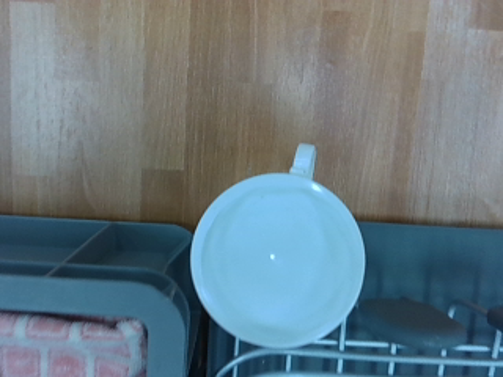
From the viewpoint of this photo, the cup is nineteen centimetres away.
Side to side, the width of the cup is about seven centimetres.
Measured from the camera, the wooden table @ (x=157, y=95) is thirty centimetres away.
